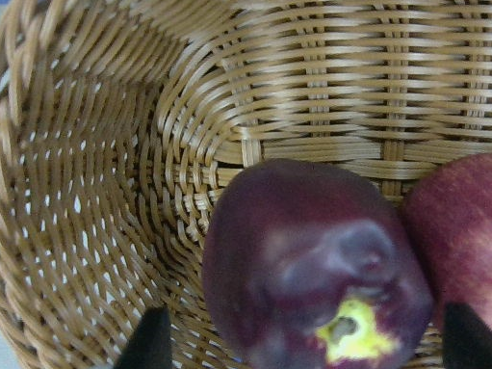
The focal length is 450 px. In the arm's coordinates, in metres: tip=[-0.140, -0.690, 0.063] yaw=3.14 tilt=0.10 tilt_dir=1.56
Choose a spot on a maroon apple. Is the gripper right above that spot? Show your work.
Maroon apple: at (319, 294)
Going straight down, the gripper lands at: (303, 315)
Gap right in the picture ≈ 0.004 m
Gap up in the picture ≈ 0.020 m
Picture right, in the arm's axes = (cos(yaw), sin(yaw)) = (cos(3.14), sin(3.14)) = (-1.000, 0.002)
Picture up, in the arm's axes = (-sin(yaw), cos(yaw)) = (-0.002, -1.000)
Move = gap right * picture right + gap up * picture up = 0.004 * (-1.000, 0.002) + 0.020 * (-0.002, -1.000) = (-0.004, -0.020) m
New position = tip + move = (-0.140, -0.690) + (-0.004, -0.020) = (-0.144, -0.710) m
Distance to move = sqrt((-0.004)^2 + (-0.020)^2) = 0.02040 m
Lined up (within 0.02 m)? 0.02040 >= 0.02, so no
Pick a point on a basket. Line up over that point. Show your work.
Basket: at (163, 57)
Going straight down, the gripper lands at: (303, 315)
Gap right in the picture ≈ -0.054 m
Gap up in the picture ≈ 0.092 m
Picture right, in the arm's axes = (cos(yaw), sin(yaw)) = (cos(3.14), sin(3.14)) = (-1.000, 0.002)
Picture up, in the arm's axes = (-sin(yaw), cos(yaw)) = (-0.002, -1.000)
Move = gap right * picture right + gap up * picture up = -0.054 * (-1.000, 0.002) + 0.092 * (-0.002, -1.000) = (0.054, -0.092) m
New position = tip + move = (-0.140, -0.690) + (0.054, -0.092) = (-0.086, -0.782) m
Distance to move = sqrt(0.054^2 + (-0.092)^2) = 0.107 m
Lined up to begin with (within 0.02 m)? 0.107 >= 0.02, so no
